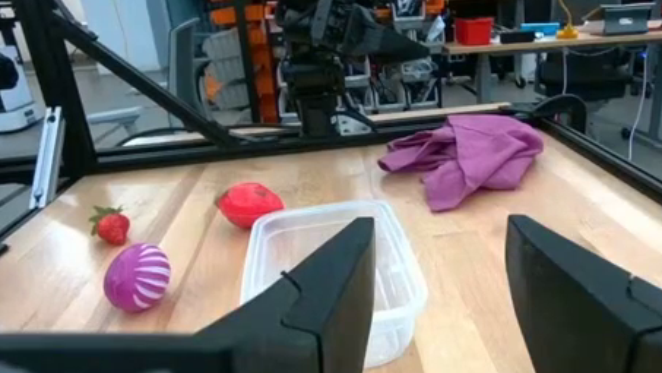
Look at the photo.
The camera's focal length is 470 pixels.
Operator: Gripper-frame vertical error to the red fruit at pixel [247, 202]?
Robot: Move 0.167 m down.
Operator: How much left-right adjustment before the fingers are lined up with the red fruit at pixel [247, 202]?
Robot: Maybe 0.165 m left.
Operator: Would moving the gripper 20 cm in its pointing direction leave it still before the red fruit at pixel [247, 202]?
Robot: Yes.
